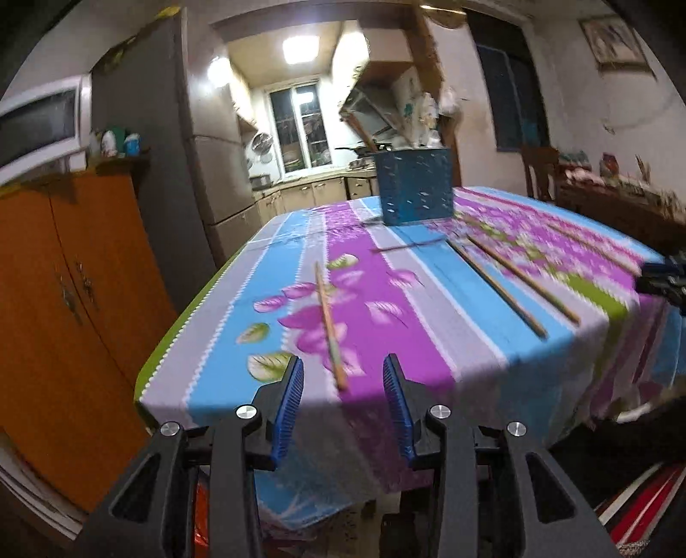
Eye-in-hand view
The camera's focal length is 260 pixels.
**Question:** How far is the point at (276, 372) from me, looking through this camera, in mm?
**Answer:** 186

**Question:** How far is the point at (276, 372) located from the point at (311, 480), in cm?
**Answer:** 10.5

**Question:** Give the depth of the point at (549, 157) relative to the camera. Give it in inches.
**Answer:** 55.7

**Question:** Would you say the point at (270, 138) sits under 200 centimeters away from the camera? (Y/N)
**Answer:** N

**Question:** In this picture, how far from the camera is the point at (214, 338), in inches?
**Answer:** 9.5

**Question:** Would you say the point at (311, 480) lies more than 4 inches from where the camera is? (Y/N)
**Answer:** Y

